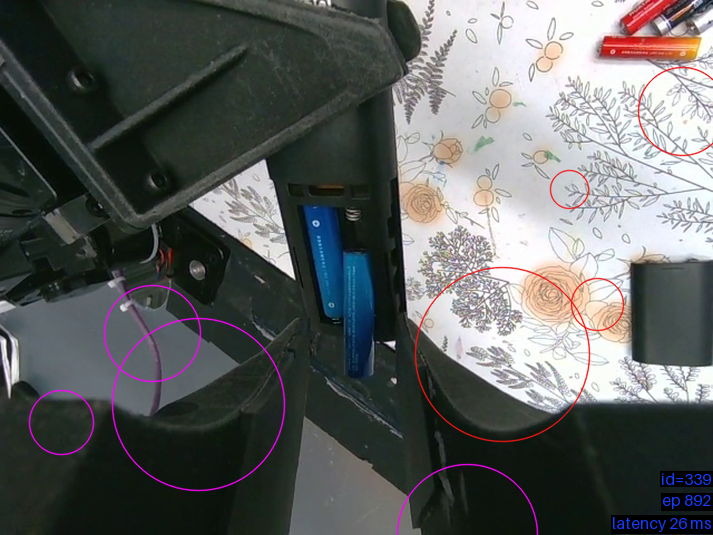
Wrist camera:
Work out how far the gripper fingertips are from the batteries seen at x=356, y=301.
1.3 cm
